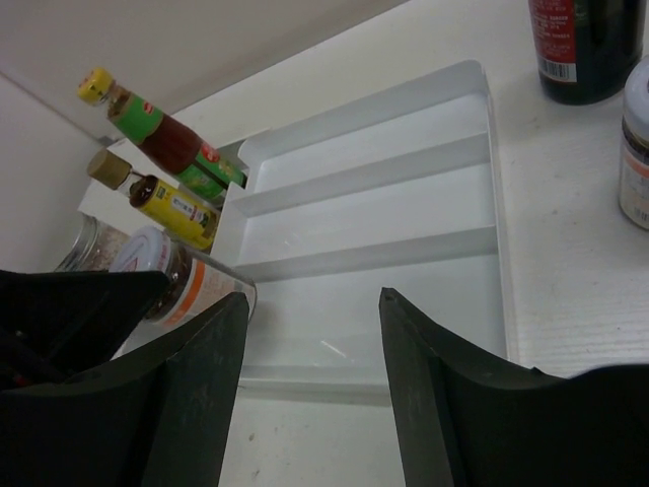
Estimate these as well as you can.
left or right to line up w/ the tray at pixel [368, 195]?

right

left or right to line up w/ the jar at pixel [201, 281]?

left

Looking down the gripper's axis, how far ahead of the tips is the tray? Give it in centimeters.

19.1

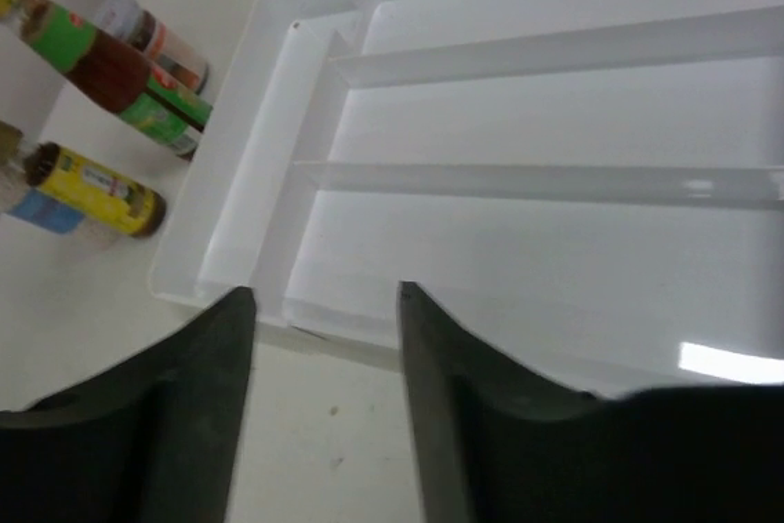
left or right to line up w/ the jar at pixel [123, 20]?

left

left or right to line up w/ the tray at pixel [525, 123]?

right

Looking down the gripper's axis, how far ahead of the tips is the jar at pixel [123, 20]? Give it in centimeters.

33.3

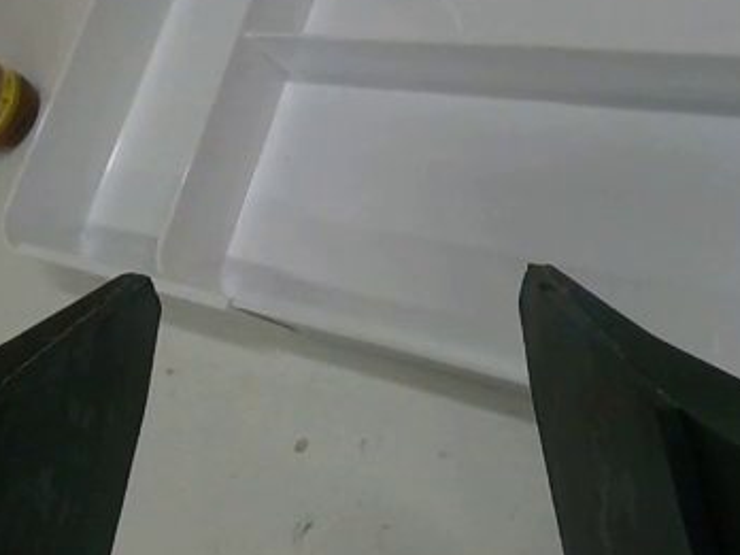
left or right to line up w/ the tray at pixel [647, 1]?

right

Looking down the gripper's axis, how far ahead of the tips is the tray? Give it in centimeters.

14.8

